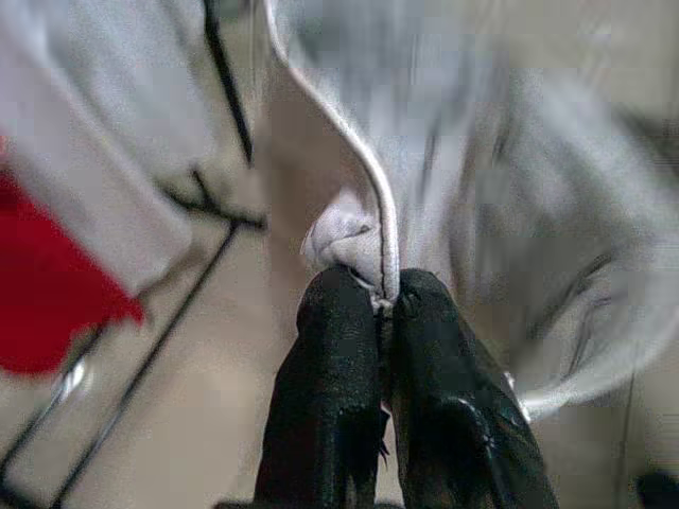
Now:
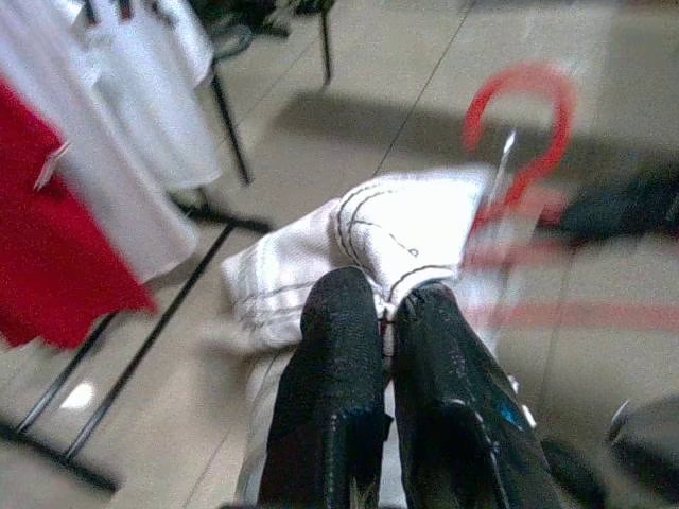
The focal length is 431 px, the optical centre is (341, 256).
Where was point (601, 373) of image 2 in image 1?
out of view
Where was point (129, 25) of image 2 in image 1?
out of view
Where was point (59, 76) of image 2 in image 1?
out of view
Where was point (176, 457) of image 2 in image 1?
out of view
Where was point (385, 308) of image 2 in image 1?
moved
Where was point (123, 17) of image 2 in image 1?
out of view
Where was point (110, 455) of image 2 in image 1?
out of view
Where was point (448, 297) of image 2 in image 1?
on the gripper
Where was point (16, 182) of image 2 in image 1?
out of view
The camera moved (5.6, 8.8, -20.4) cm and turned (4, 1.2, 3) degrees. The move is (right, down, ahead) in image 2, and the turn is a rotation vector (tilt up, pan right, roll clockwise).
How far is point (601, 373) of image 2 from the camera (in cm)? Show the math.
In image 1: out of view, so can't triangulate
Depth ≈ 86.6 cm
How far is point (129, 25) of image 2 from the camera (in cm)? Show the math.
In image 1: out of view, so can't triangulate
Depth ≈ 70.3 cm
